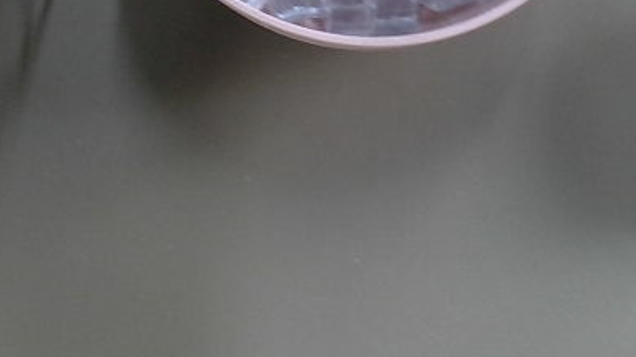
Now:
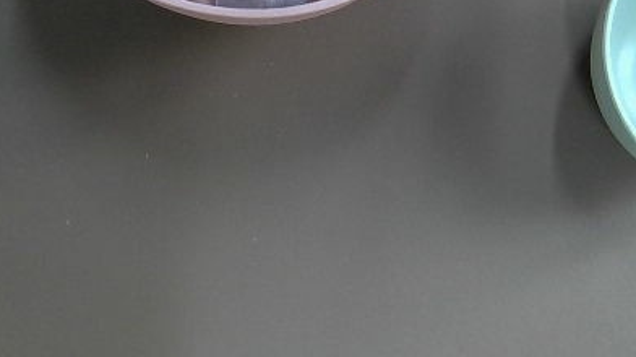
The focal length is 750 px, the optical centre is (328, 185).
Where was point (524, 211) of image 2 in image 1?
[631, 229]
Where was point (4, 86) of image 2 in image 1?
[107, 112]
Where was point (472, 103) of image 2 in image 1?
[576, 119]
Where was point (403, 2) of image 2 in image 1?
[503, 18]
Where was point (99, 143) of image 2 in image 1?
[203, 167]
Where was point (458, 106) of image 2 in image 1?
[561, 122]
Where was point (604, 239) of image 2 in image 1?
out of view
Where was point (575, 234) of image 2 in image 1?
out of view
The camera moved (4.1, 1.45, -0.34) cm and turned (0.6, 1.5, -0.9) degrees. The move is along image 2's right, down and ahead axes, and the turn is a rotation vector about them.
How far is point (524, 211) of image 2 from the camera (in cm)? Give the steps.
Match in image 1: (631, 229)
Lens distortion: small
Corrected for the turn = (631, 229) rotated by (-0.6, -1.5, 0.9) degrees = (608, 241)
Parallax in x = 608 - 524 = 84 px
Pixels from centre = 608 - 328 = 280 px
Depth = (focal length * move right - pixels from centre * move ahead) / parallax = (750 * 4.1 - 280 * (-0.34)) / 84 = (3075 - (-95.2)) / 84 = 3170.2 / 84 = 37.7 cm
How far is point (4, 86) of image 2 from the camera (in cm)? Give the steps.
Match in image 1: (107, 112)
Lens distortion: small
Corrected for the turn = (107, 112) rotated by (-0.6, -1.5, 0.9) degrees = (87, 116)
Parallax in x = 87 - 4 = 83 px
Pixels from centre = 87 - 328 = -241 px
Depth = (focal length * move right - pixels from centre * move ahead) / parallax = (750 * 4.1 - (-241) * (-0.34)) / 83 = (3075 - 81.94) / 83 = 2993.06 / 83 = 36.1 cm
